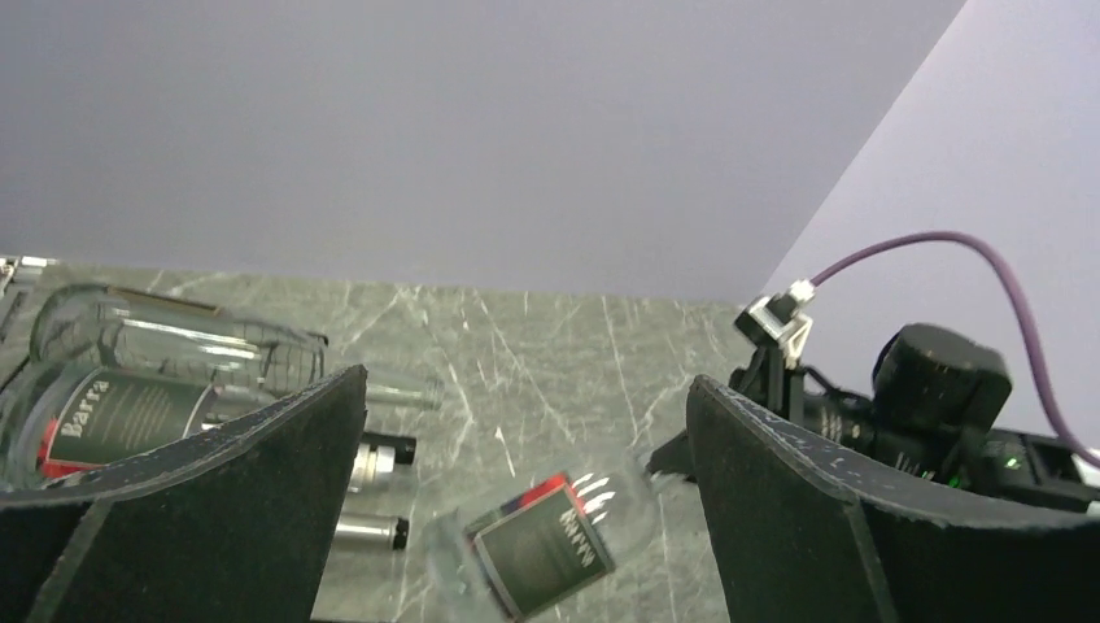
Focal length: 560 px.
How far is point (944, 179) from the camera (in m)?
0.839
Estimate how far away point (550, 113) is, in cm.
74.5
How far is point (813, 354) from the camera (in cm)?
103.5
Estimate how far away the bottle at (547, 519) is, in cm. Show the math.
Actual size ≈ 8.1 cm
Endpoints: (524, 477), (583, 587)
Size in pixels = sqrt((583 - 524)^2 + (587 - 477)^2) = 125 px
Depth = focal length * actual size / size in pixels = 560 * 8.1 / 125 = 36.3 cm
